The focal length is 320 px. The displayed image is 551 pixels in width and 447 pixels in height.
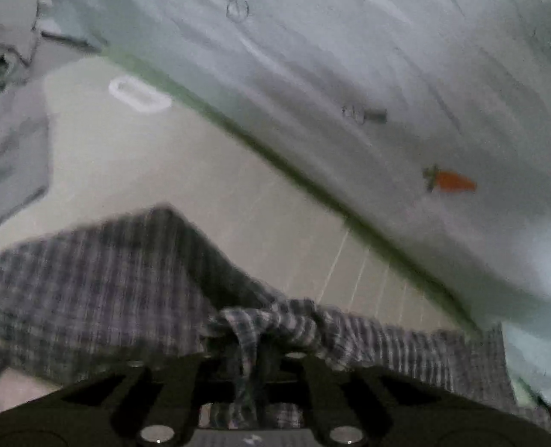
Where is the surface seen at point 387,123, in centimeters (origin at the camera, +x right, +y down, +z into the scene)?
(12.5, -11.4, 33.3)

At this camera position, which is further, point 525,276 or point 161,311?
point 525,276

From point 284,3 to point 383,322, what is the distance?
370mm

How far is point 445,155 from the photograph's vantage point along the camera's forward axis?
325 mm

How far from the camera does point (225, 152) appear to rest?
372 millimetres

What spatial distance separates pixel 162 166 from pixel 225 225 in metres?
0.092

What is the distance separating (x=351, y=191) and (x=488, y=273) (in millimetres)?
223

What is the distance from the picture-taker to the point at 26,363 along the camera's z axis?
138 mm

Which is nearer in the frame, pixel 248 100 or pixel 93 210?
pixel 93 210

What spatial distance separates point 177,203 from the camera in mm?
288

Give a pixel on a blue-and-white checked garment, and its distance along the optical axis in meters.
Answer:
(81, 289), 0.186 meters

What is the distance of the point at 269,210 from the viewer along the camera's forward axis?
348mm

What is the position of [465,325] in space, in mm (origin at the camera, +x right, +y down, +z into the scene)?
(299, 148, 421)

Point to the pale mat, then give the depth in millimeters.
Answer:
[188,177], 318 millimeters

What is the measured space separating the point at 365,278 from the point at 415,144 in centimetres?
16.5

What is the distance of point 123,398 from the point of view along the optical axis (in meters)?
0.064

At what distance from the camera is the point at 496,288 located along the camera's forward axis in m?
0.378

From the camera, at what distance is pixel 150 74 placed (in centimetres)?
40.0

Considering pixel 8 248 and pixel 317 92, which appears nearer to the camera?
pixel 8 248
